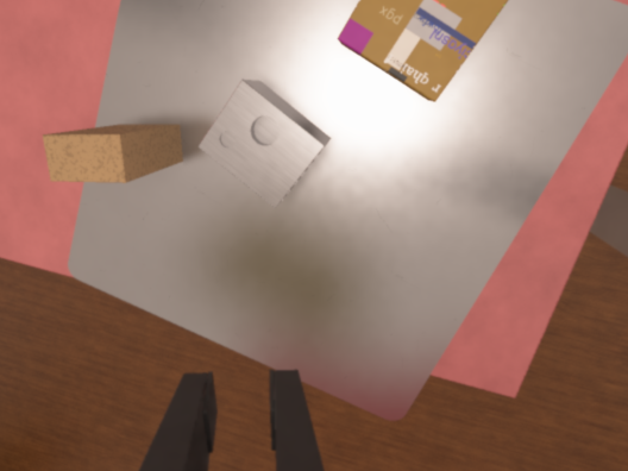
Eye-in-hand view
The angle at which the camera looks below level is 70 degrees.
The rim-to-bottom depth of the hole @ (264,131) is 0.4 inches.
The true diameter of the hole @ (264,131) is 0.9 inches.
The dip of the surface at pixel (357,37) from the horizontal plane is 0 degrees.
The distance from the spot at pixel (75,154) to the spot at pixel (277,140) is 5.9 inches.
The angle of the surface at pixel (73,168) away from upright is 90 degrees.
